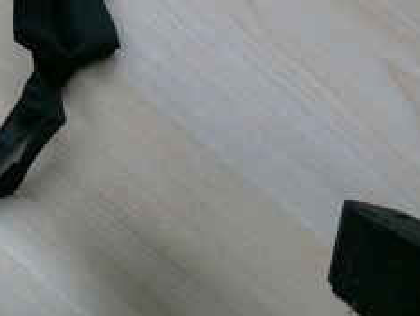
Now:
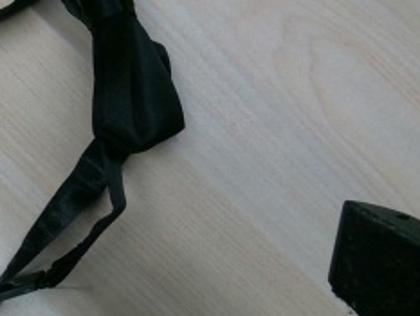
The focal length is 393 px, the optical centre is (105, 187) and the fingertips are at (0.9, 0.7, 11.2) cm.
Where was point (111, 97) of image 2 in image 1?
[27, 3]
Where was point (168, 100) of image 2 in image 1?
[97, 16]
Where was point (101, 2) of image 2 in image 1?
out of view
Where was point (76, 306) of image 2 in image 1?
[31, 225]
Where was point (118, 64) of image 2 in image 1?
out of view
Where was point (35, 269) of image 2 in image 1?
out of view
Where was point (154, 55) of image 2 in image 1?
out of view
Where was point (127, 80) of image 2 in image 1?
out of view
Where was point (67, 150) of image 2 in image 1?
[14, 80]
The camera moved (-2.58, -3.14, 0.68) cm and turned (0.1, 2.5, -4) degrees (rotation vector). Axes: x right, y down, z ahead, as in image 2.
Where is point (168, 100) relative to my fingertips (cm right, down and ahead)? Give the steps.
Match in image 1: (97, 16)
Lens distortion: small
Corrected for the turn = (97, 16) rotated by (-0.1, -2.5, 4) degrees = (92, 16)
Disparity in y = 16 − 100 = -84 px
Pixels from centre = 16 − 187 = -171 px
Depth = (focal length × move down − pixels from centre × move ahead) / disparity = (393 × (-3.14) − (-171) × 0.68) / (-84) = (-1234.02 − (-116.28)) / (-84) = -1117.74 / (-84) = 13.3 cm
Right of the camera = (x − centre x) × depth / focal length = (168 − 105) × 13.3 / 393 = 2.1 cm
Down from the camera = (y − centre y) × depth / focal length = (100 − 187) × 13.3 / 393 = -2.9 cm
From the fingertips = (right, down, depth) − fingertips = (2.1, -2.9, 13.3) − (0.9, 0.7, 11.2) = (1.2, -3.6, 2.1) cm
Between the fingers? no
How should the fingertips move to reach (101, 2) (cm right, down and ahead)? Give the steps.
Match in image 1: out of view, so can't triangulate
Estimated depth ≈ 13.1 cm
Right of the camera = (x − centre x) × depth / focal length = (101 − 105) × 13.1 / 393 = -0.1 cm
Down from the camera = (y − centre y) × depth / focal length = (2 − 187) × 13.1 / 393 = -6.2 cm
From the fingertips = (right, down, depth) − fingertips = (-0.1, -6.2, 13.1) − (0.9, 0.7, 11.2) = (-1.0, -6.9, 1.9) cm
Between the fingers? no
